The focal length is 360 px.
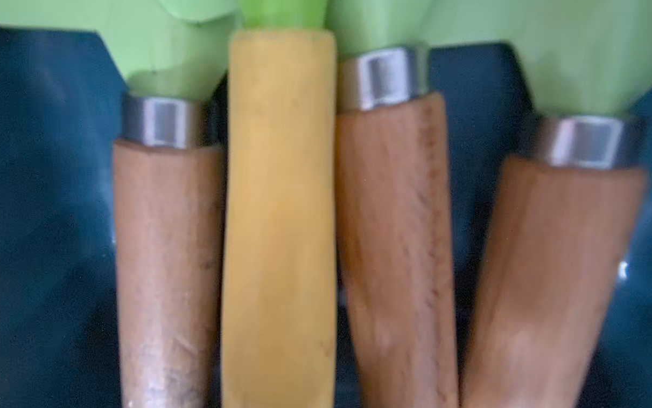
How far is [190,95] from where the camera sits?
6.5cm

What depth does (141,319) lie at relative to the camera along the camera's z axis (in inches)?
2.89

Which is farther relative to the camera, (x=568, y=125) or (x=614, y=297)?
(x=614, y=297)

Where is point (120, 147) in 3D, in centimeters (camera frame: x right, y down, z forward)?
(-3.9, -1.0, 6.4)

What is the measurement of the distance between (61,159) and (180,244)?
0.125 ft

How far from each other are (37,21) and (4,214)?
0.119 feet

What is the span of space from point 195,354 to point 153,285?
1.9cm

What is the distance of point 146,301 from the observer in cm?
7.2

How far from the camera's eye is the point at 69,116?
0.076 metres

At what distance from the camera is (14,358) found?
0.069 meters

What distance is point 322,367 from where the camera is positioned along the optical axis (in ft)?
0.213

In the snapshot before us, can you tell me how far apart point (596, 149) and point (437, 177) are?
0.028 meters

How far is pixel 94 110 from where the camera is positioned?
0.255ft

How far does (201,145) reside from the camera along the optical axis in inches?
2.61

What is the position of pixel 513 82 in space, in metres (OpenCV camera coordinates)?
(0.036, -0.022, 0.079)

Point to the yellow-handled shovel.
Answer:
(278,226)

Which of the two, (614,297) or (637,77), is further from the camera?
(614,297)
